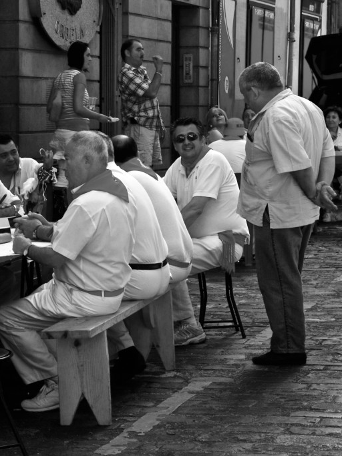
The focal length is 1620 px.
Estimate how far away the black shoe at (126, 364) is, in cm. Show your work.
Edge pixels: (111, 376), (144, 360)
Real size across the line of sight ~ 23.8 cm
Size in the image = sqrt((144 - 111)**2 + (376 - 360)**2) = 37 px
Depth = focal length * real size / size in the image = 1620 * 23.8 / 37 = 1042.1 cm
